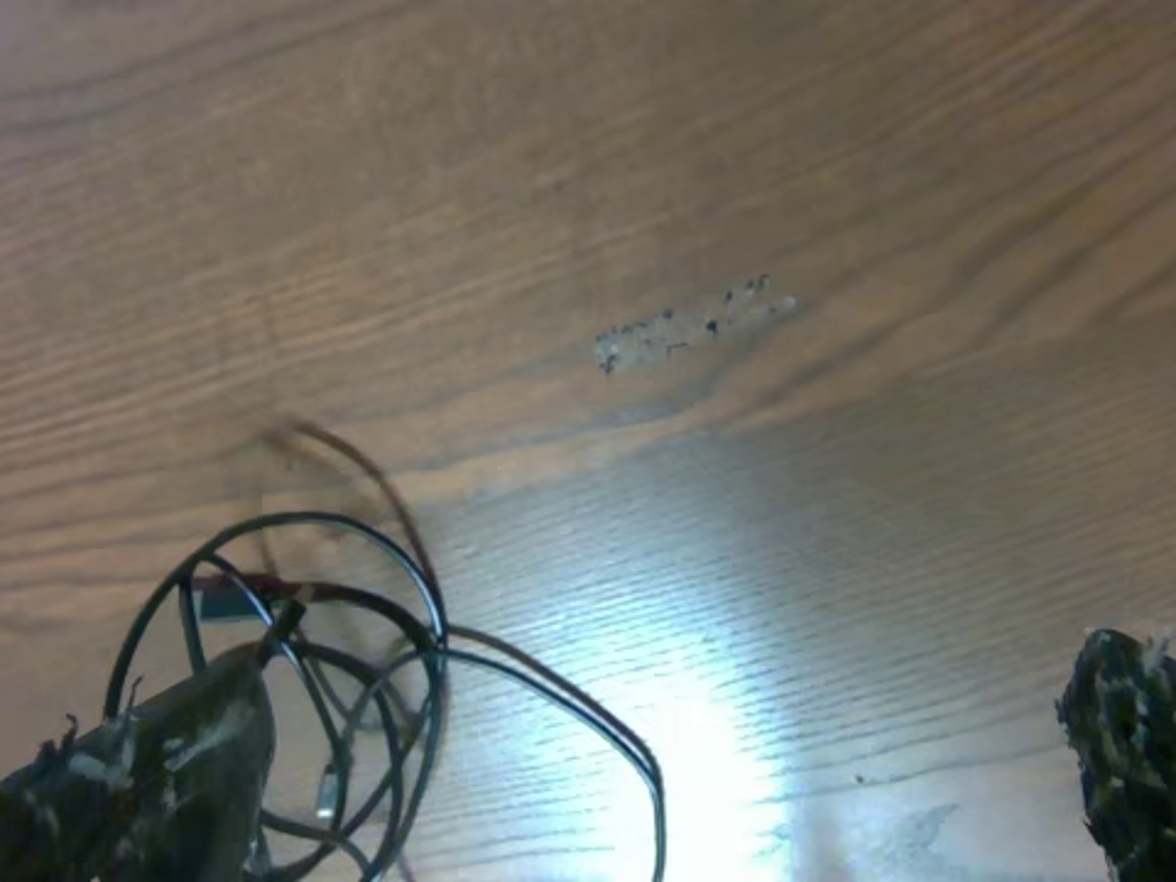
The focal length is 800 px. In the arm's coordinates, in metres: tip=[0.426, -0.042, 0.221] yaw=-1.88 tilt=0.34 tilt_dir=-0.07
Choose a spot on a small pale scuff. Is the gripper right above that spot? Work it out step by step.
Small pale scuff: at (692, 324)
Going straight down, the gripper lands at: (695, 466)
Gap right in the picture ≈ -0.002 m
Gap up in the picture ≈ 0.057 m
Picture right, in the arm's axes = (cos(yaw), sin(yaw)) = (cos(-1.88), sin(-1.88)) = (-0.304, -0.953)
Picture up, in the arm's axes = (-sin(yaw), cos(yaw)) = (0.953, -0.304)
Move = gap right · picture right + gap up · picture up = -0.002 · (-0.304, -0.953) + 0.057 · (0.953, -0.304) = (0.055, -0.015) m
Target = tip + move = (0.426, -0.042) + (0.055, -0.015) = (0.481, -0.057) m
Distance to move = √(0.055² + (-0.015)²) = 0.057 m
Lined up (within 0.02 m)? 0.057 ≥ 0.02, so no
